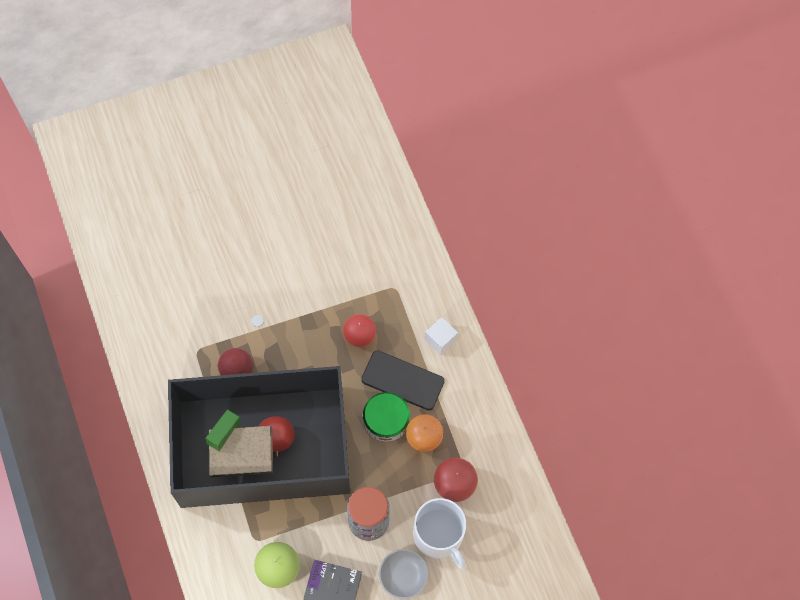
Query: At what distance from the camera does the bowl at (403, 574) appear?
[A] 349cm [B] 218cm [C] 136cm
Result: B
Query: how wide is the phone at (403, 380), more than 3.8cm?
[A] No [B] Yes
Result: B
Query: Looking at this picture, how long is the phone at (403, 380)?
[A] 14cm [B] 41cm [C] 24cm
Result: A
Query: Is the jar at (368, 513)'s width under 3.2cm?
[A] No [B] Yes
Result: A
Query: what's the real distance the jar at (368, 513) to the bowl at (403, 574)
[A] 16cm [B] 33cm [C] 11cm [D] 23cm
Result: A
